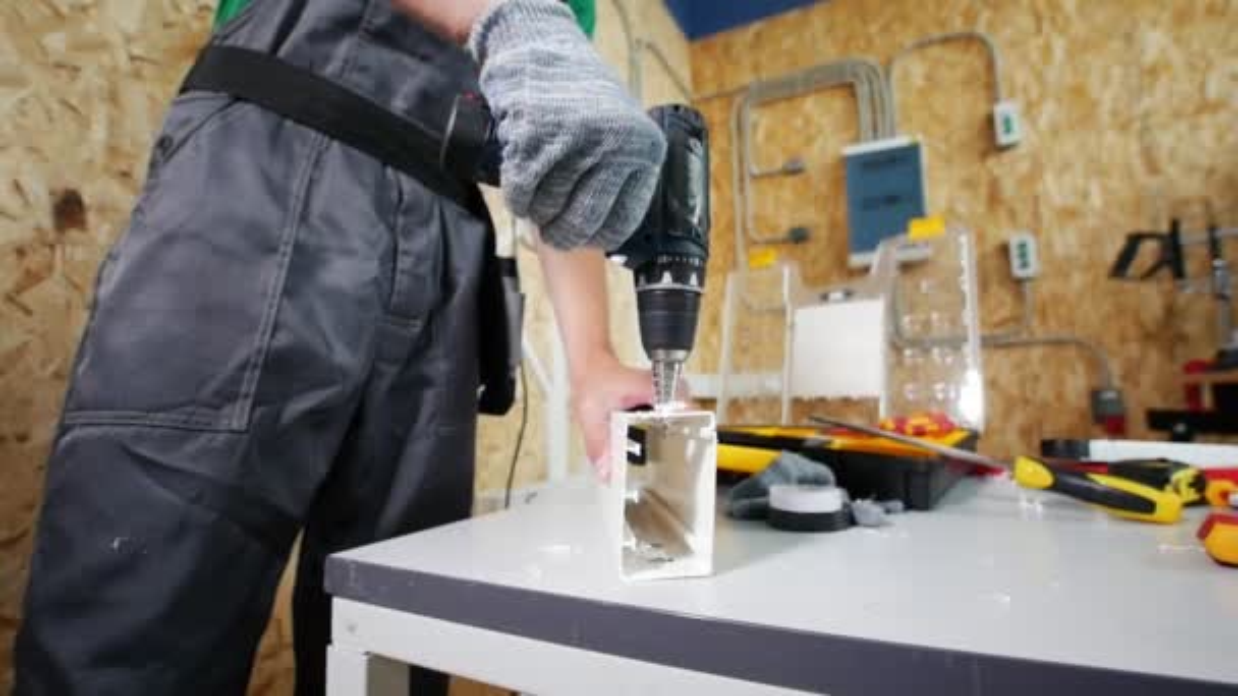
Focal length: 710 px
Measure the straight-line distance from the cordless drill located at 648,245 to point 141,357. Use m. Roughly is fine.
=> ~0.41 m
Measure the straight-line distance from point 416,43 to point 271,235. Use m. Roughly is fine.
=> ~0.25 m
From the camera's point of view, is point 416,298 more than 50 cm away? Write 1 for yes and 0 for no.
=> 1
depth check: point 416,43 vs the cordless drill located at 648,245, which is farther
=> point 416,43
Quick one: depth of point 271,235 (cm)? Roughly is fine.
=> ~62 cm
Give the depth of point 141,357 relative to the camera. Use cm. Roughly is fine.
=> ~56 cm
